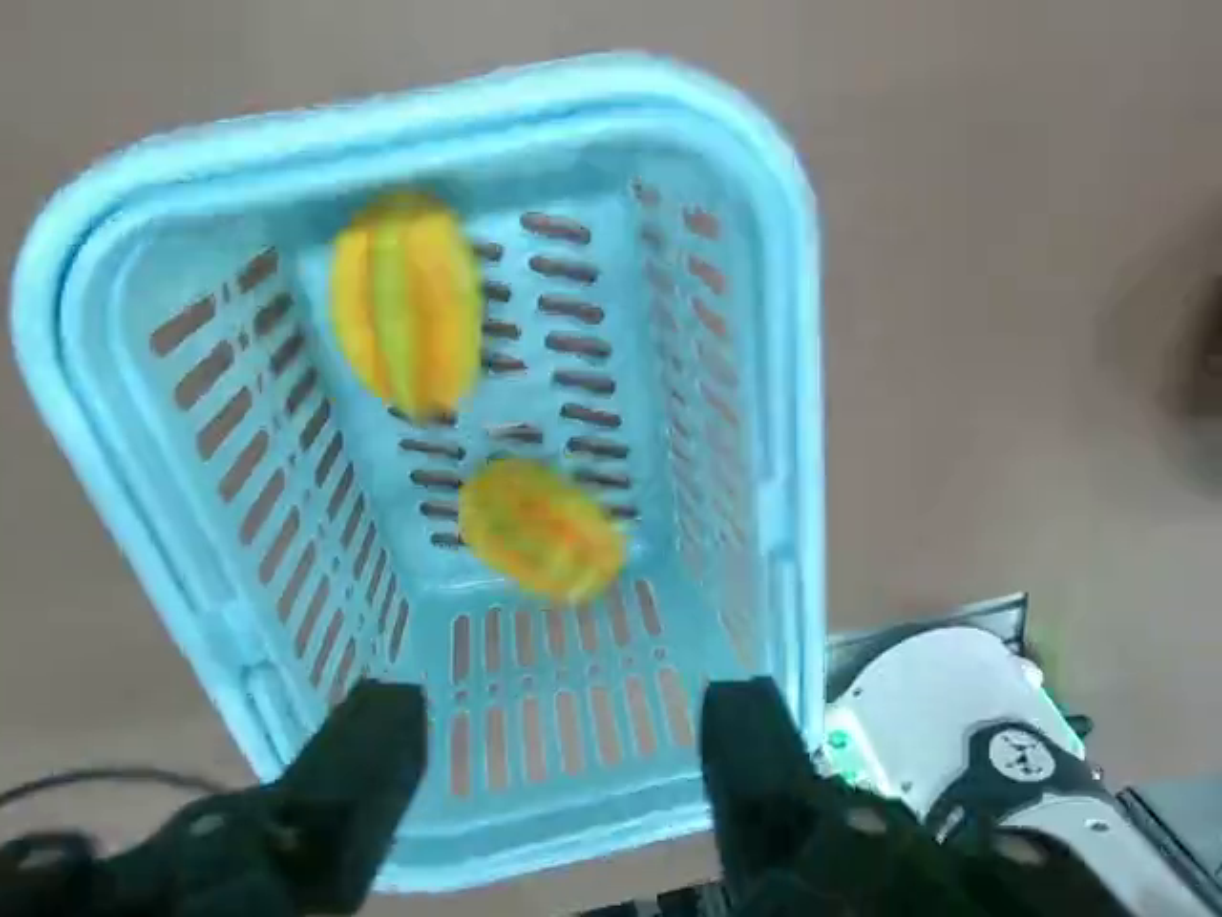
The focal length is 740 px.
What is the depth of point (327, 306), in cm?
37.5
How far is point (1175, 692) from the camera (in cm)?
66.2
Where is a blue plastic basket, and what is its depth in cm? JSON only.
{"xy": [764, 266], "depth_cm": 22.7}
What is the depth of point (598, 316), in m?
0.405
